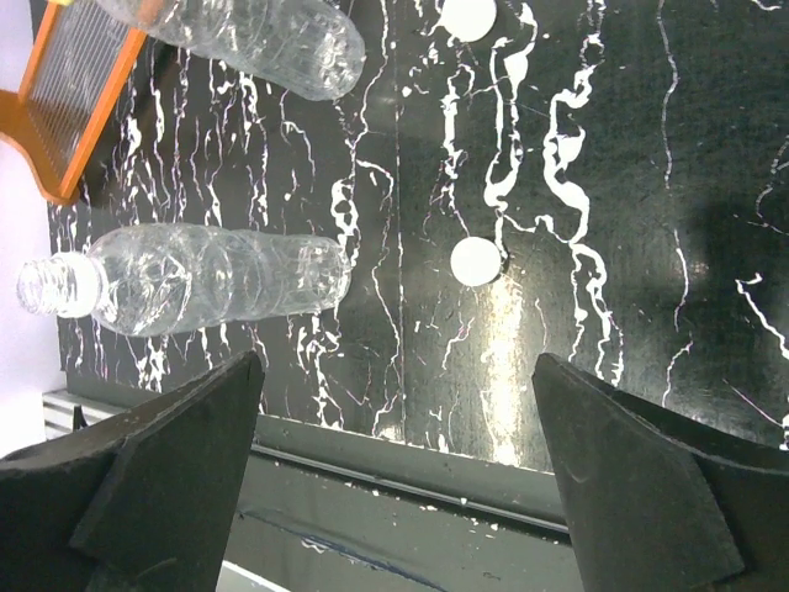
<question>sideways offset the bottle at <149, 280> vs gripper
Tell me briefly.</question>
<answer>12.6 cm to the left, roughly.</answer>
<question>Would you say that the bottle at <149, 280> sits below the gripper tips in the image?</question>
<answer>No.</answer>
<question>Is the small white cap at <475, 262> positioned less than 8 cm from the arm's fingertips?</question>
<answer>No.</answer>
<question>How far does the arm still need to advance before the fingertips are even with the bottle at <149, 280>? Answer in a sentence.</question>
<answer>I'd say 8.6 cm.</answer>
